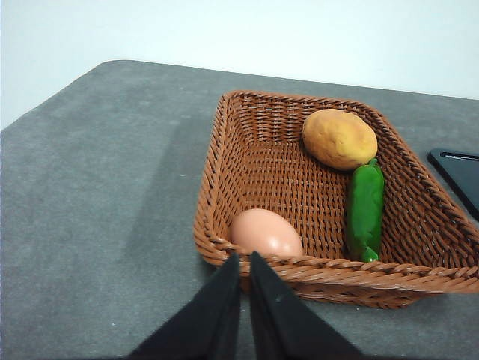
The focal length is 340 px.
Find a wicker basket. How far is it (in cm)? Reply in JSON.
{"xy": [258, 166], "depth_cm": 38.4}
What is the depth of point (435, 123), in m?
0.588
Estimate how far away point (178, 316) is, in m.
0.081
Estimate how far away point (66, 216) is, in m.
0.303
